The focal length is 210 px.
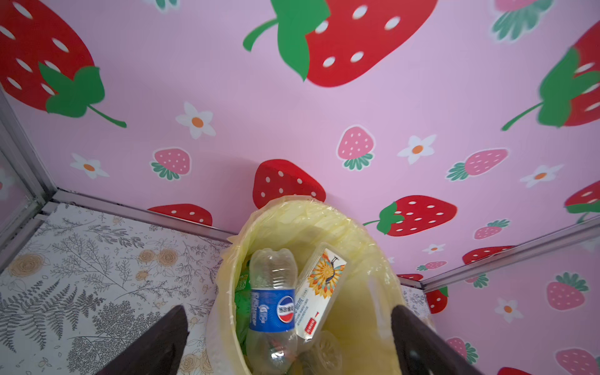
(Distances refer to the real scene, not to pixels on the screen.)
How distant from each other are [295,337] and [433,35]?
1.261 ft

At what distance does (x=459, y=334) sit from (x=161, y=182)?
1005mm

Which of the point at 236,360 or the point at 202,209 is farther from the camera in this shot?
the point at 202,209

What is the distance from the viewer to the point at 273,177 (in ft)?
1.461

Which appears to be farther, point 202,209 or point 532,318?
point 532,318

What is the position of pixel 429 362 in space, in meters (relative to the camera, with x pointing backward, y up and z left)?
(-0.069, -0.051, -0.046)

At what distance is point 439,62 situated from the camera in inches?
11.08

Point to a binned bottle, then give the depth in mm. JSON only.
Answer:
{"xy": [272, 285], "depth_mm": 254}

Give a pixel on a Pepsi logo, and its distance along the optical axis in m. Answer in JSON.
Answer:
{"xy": [286, 313], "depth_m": 0.248}

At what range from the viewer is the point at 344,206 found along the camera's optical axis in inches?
20.26

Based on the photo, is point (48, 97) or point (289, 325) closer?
point (289, 325)

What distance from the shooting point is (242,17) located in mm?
249

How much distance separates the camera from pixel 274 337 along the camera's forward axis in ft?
0.781

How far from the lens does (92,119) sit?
34.7 cm

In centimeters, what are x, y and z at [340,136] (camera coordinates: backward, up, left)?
(-36.9, 10.0, -8.7)

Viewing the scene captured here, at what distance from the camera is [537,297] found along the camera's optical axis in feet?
1.894

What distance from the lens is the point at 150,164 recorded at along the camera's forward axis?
0.418 meters

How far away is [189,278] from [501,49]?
64.1 cm

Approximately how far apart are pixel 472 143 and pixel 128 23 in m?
0.541
